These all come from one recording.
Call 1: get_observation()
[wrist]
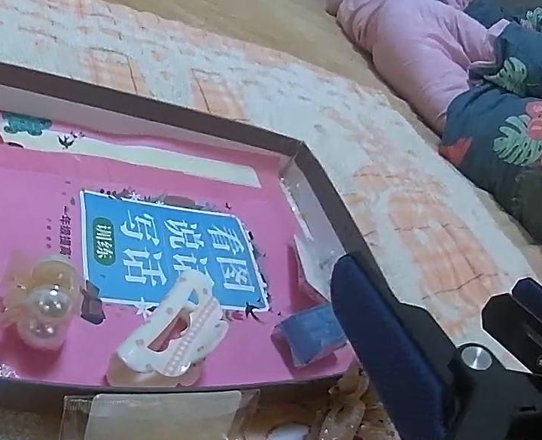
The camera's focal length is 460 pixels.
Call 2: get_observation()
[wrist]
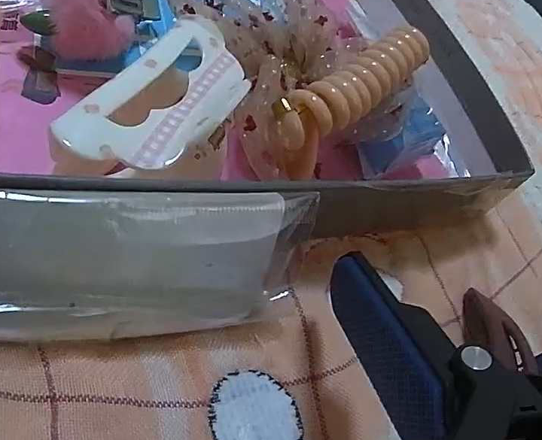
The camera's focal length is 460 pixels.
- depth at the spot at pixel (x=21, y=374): 9.3 centimetres
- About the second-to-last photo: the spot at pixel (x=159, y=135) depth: 36.1 centimetres
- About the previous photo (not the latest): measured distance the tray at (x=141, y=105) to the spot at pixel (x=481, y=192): 64.4 centimetres
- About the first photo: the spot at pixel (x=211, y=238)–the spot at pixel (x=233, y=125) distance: 11.6 centimetres
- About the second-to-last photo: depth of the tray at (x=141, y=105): 33.9 centimetres
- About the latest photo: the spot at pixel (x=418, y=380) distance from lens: 8.2 centimetres
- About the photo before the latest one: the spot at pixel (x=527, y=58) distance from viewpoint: 78.4 centimetres
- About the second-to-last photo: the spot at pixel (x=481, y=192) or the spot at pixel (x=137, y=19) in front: the spot at pixel (x=137, y=19)
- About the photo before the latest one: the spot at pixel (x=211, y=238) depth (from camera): 32.0 centimetres
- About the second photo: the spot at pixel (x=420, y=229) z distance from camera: 18.9 centimetres
